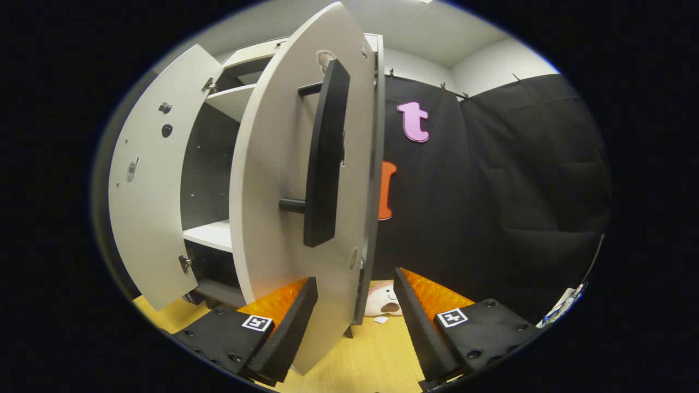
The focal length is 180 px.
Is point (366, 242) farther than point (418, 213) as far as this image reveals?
No

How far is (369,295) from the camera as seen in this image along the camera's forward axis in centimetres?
56.8

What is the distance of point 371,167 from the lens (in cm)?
36.3

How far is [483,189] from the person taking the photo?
2.527ft

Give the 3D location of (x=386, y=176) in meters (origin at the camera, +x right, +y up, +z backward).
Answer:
(0.168, 0.124, -0.784)

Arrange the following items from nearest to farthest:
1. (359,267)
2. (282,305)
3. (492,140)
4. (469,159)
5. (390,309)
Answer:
(282,305) < (359,267) < (390,309) < (492,140) < (469,159)

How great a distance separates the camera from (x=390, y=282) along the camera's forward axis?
62.4cm

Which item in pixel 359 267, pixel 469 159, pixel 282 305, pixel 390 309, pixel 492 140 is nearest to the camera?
pixel 282 305

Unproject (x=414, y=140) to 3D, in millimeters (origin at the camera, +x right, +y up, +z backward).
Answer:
(335, 353, -806)

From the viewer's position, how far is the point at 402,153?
0.808m

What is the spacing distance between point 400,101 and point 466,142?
1.591 ft

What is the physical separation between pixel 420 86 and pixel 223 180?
48.96 inches

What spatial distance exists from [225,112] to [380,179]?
58.6 cm

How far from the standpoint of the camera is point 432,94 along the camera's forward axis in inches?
32.98

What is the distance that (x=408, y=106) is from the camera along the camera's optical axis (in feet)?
2.616

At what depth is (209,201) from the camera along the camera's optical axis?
45.3cm

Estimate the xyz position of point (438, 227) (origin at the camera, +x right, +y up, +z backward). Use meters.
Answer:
(0.487, -0.172, -0.855)

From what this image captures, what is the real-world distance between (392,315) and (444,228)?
585 mm

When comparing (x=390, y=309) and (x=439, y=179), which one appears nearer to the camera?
(x=390, y=309)

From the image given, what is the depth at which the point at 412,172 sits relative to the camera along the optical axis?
32.19 inches

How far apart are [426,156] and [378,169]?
599 millimetres

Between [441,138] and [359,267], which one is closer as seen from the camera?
[359,267]

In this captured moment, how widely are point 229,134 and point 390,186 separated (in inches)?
29.98
